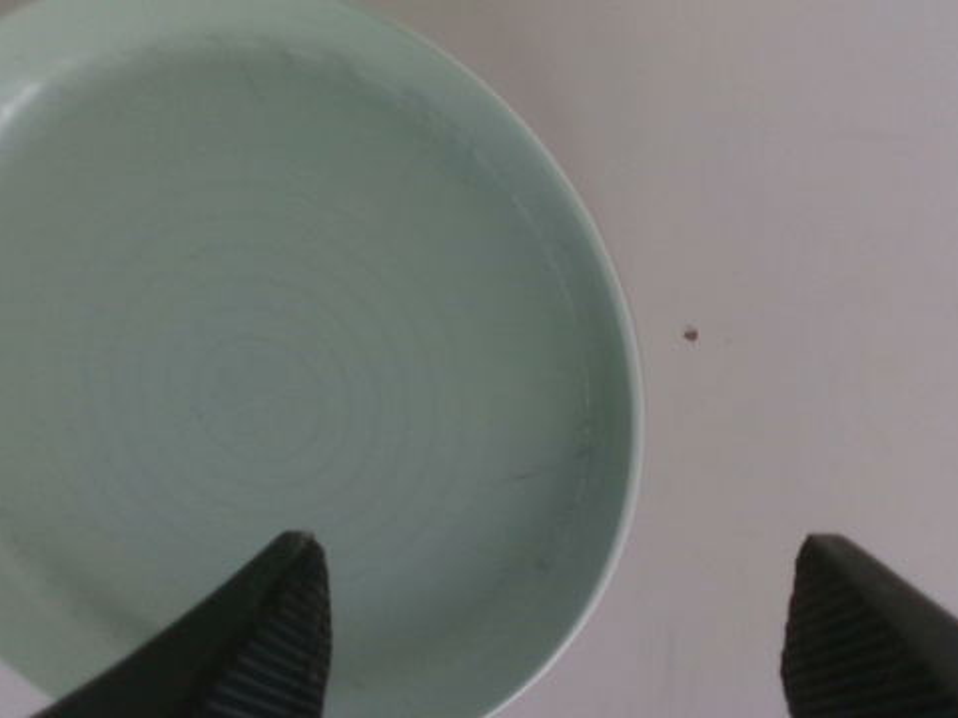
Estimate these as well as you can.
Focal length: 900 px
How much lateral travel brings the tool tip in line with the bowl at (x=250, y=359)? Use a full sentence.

To line the gripper up with the bowl at (x=250, y=359), it needs to move 71 mm to the left.

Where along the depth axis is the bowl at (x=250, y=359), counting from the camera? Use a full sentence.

The camera's distance to the bowl at (x=250, y=359) comes out to 222 mm.

